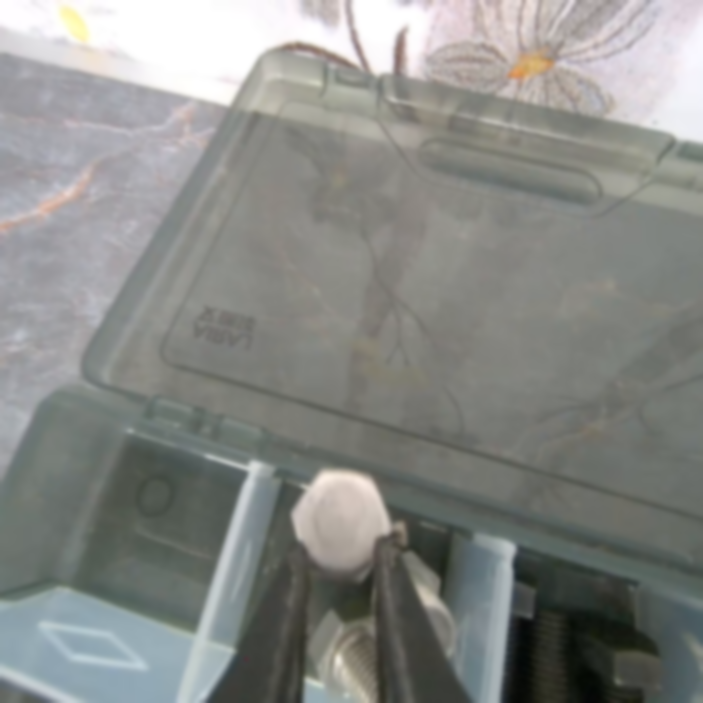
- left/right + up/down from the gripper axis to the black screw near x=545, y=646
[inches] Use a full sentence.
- Relative to where the gripper currently aims, the black screw near x=545, y=646 lies 2.7 inches right and 2.2 inches down.
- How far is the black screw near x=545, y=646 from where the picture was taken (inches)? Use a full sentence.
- The black screw near x=545, y=646 has a depth from the camera of 5.2 inches.
